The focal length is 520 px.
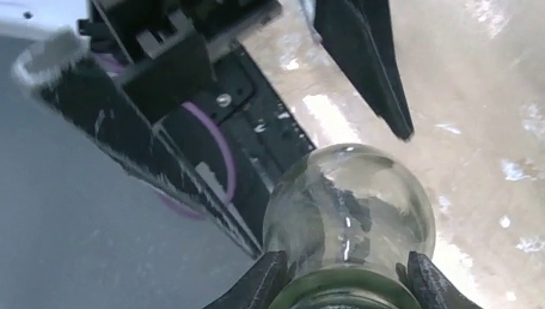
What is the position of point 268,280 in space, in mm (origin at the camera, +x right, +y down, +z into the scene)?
(-1, 32, 133)

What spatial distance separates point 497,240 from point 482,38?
187 mm

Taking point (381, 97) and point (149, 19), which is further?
point (381, 97)

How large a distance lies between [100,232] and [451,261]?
0.415 meters

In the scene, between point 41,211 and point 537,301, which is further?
point 41,211

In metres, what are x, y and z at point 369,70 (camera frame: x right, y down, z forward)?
(0.045, -0.038, 0.238)

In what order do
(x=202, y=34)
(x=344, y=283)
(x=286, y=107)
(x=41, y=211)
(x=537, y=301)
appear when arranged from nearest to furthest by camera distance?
(x=344, y=283)
(x=202, y=34)
(x=537, y=301)
(x=286, y=107)
(x=41, y=211)

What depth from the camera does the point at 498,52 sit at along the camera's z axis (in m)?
0.458

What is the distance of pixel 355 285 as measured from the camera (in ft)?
0.345

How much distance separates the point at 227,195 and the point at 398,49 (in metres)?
0.236

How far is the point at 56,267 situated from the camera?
68.7 centimetres

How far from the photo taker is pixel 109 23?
207 millimetres

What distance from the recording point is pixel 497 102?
0.458 metres

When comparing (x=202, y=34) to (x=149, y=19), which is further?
(x=202, y=34)

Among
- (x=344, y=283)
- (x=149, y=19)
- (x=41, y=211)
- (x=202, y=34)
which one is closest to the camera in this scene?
(x=344, y=283)

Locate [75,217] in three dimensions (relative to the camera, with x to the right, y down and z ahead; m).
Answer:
(-0.237, 0.078, 0.672)

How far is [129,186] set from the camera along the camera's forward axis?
634mm

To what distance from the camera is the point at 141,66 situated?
0.224 meters

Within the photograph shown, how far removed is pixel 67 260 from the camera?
2.227 feet

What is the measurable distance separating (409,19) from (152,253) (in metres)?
0.383

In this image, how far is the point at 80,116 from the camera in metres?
0.184

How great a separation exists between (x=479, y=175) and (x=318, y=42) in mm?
210

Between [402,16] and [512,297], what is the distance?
288 mm
